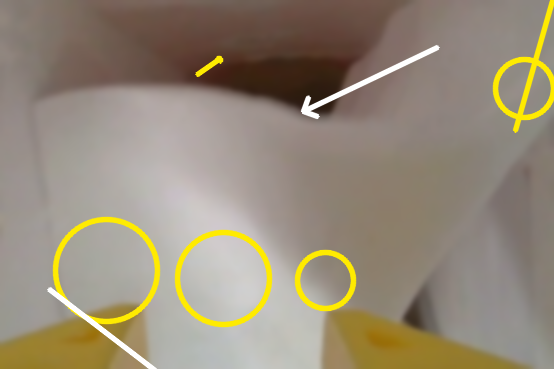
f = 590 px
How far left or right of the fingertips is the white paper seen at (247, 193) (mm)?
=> 3 right
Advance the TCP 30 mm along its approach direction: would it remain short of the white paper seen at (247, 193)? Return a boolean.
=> true
